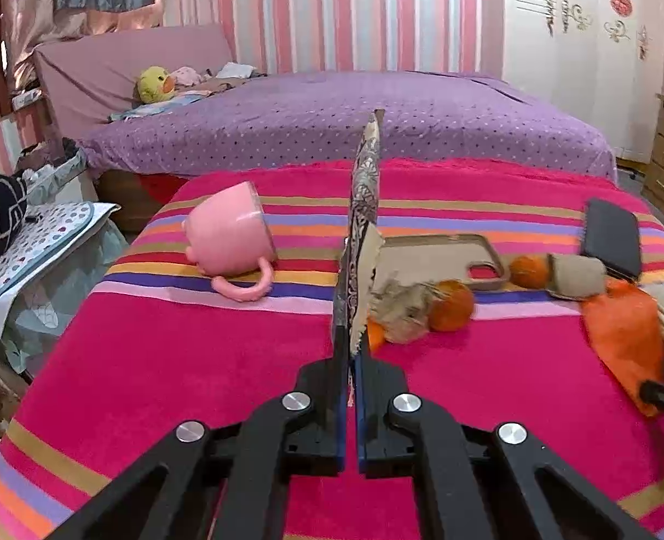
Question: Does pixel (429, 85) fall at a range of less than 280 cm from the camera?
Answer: Yes.

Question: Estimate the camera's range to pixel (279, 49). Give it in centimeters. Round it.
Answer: About 247 cm.

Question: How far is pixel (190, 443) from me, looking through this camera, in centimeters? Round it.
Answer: 6 cm.

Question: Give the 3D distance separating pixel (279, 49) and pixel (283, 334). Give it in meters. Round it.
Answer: Close to 2.99 m.

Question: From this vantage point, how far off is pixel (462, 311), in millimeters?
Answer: It's roughly 227 mm from the lens.

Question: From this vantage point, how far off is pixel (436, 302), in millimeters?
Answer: Looks like 228 mm.

